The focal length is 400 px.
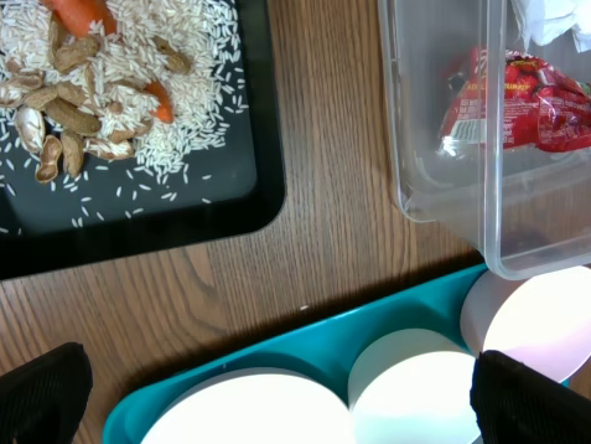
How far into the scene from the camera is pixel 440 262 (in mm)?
337

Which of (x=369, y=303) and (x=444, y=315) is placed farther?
(x=444, y=315)

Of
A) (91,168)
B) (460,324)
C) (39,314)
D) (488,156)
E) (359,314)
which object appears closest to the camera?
(488,156)

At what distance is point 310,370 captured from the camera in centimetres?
33.3

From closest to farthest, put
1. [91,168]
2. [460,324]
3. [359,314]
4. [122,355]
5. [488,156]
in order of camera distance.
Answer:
1. [488,156]
2. [91,168]
3. [122,355]
4. [359,314]
5. [460,324]

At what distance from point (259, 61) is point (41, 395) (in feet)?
0.66

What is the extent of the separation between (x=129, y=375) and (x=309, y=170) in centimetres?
20.0

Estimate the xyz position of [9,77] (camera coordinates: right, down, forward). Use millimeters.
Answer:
(-154, -78, 210)

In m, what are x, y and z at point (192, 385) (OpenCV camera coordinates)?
(-0.079, 0.124, 0.303)

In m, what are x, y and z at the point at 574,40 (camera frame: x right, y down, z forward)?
(0.204, -0.133, 0.298)

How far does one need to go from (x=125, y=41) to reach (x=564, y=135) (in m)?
0.30

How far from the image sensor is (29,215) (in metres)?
0.24

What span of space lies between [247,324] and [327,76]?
0.19 metres

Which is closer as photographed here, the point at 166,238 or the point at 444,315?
the point at 166,238

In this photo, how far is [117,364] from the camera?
0.29 metres

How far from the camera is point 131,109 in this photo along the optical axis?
0.22 meters

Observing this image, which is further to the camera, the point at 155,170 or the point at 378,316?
the point at 378,316

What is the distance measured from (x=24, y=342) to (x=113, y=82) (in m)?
0.19

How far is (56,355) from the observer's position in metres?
0.08

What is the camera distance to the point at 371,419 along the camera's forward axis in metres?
0.30

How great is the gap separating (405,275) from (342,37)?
188 mm

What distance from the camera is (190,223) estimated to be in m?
0.26

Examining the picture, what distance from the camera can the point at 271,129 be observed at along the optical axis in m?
0.24
